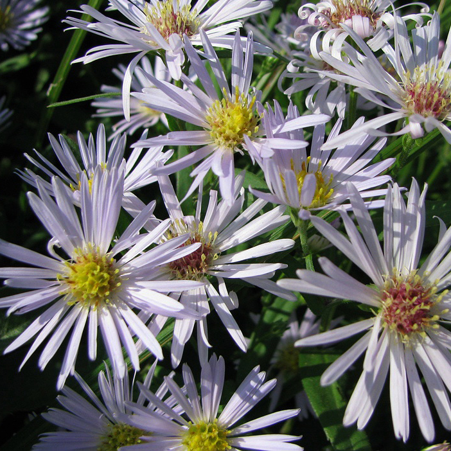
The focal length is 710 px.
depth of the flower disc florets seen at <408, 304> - 9.4 cm
